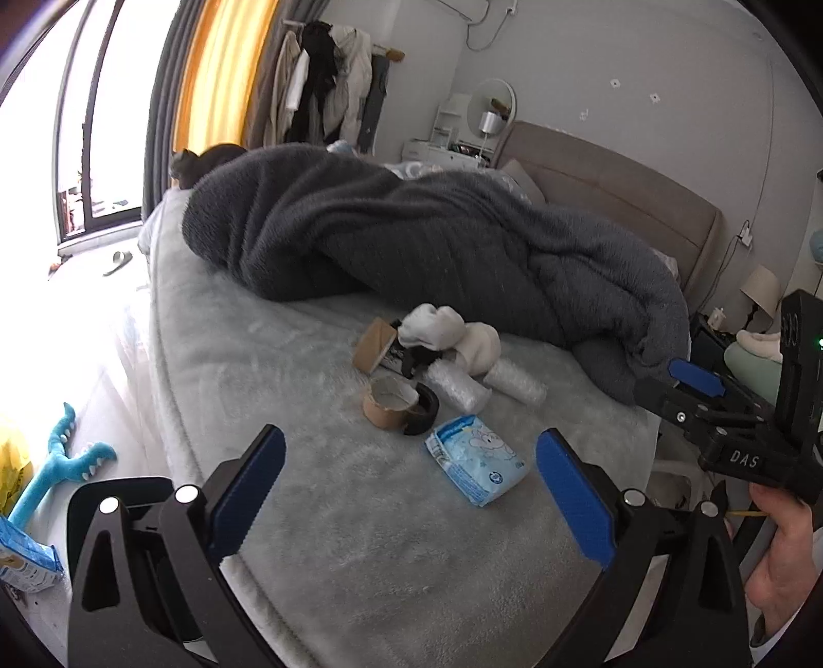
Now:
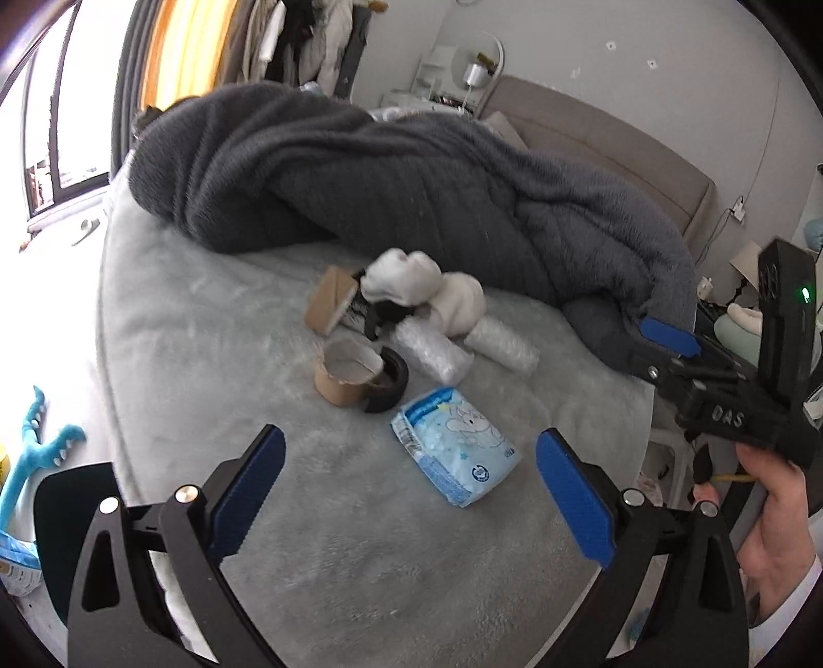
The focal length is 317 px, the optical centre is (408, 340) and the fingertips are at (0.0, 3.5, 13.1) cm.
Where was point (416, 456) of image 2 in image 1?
[445, 465]
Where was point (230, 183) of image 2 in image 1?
[284, 241]
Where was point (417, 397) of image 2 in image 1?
[446, 422]
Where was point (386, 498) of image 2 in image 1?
[421, 498]
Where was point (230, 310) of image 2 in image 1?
[287, 350]
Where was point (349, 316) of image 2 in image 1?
[387, 358]
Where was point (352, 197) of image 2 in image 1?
[388, 257]
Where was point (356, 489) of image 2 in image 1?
[398, 490]
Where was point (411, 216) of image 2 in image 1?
[438, 273]
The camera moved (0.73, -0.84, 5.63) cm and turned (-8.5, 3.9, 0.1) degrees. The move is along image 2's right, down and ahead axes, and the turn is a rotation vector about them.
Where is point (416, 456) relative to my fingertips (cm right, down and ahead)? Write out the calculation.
In image 1: (445, 465)
Lens distortion: too large to triangulate
Depth ≈ 17.8 cm
Right of the camera ≈ 0.5 cm
Down from the camera ≈ 6.8 cm
Offset = (right, down, depth) - fingertips = (0.5, 6.8, 17.8) - (0.0, 3.5, 13.1) = (0.5, 3.3, 4.7) cm
Would closing now pinch that exact spot? no
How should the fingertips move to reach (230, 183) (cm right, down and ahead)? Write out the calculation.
In image 1: (284, 241)
Lens distortion: too large to triangulate
Depth ≈ 23.6 cm
Right of the camera ≈ -16.8 cm
Down from the camera ≈ -14.8 cm
Offset = (right, down, depth) - fingertips = (-16.8, -14.8, 23.6) - (0.0, 3.5, 13.1) = (-16.8, -18.3, 10.5) cm
Would closing now pinch that exact spot? no
